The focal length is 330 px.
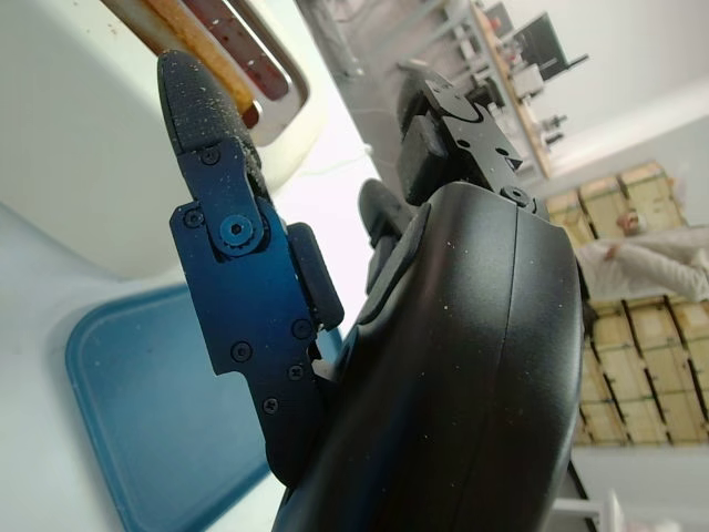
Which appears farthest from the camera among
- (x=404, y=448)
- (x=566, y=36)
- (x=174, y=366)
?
(x=566, y=36)

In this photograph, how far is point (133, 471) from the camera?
209mm

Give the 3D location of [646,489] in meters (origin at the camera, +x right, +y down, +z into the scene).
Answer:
(2.356, 1.778, 2.471)

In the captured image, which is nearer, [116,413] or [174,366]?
[116,413]

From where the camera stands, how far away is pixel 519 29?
2.448 metres

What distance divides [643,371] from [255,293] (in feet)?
10.396

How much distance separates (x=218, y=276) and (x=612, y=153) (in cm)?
303.8

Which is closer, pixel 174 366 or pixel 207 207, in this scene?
pixel 207 207

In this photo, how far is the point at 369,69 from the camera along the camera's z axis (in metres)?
2.401

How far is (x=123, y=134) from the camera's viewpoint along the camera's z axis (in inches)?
5.59

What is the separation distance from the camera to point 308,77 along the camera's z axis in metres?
0.202

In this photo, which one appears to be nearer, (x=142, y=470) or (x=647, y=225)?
(x=142, y=470)

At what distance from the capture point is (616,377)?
7.822 feet

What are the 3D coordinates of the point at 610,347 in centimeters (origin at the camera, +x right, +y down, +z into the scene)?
(193.1, 62.8, 237.2)

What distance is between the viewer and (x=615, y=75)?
2.396m

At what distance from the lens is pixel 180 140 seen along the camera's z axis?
2.86 inches

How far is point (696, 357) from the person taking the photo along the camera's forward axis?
2095 mm

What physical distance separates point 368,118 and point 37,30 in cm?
229.6

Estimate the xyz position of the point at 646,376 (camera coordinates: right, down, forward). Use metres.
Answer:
(2.130, 0.814, 2.288)

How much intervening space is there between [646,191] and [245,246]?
288.8 cm

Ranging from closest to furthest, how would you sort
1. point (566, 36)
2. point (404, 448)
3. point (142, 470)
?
point (404, 448) < point (142, 470) < point (566, 36)

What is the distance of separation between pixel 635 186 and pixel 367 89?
1.891m

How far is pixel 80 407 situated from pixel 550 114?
3359mm
